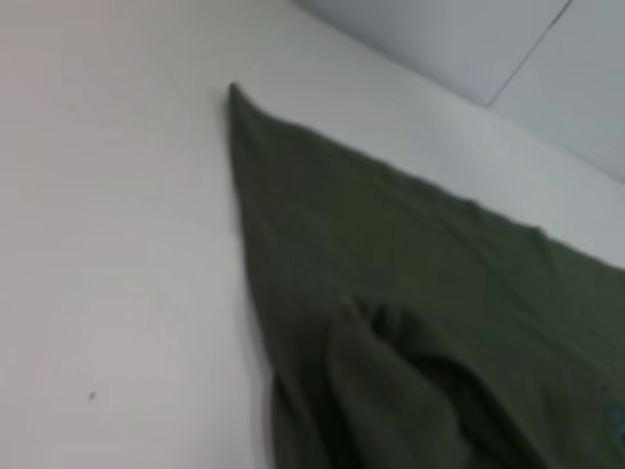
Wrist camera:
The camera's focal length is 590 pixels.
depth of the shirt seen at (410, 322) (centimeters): 34.6
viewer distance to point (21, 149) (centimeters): 30.1
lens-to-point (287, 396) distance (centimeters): 26.1
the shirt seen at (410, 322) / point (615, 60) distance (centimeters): 77.0
